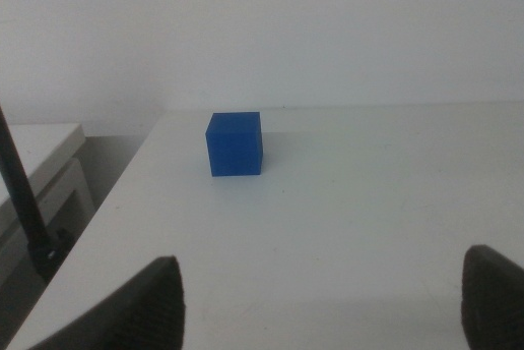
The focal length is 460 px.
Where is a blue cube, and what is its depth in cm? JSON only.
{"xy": [234, 132], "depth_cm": 46.5}
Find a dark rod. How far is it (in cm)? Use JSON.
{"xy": [1, 141], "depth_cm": 41.9}
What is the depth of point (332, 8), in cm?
58.8
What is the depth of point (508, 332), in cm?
9.5
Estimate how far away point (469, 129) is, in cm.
57.4
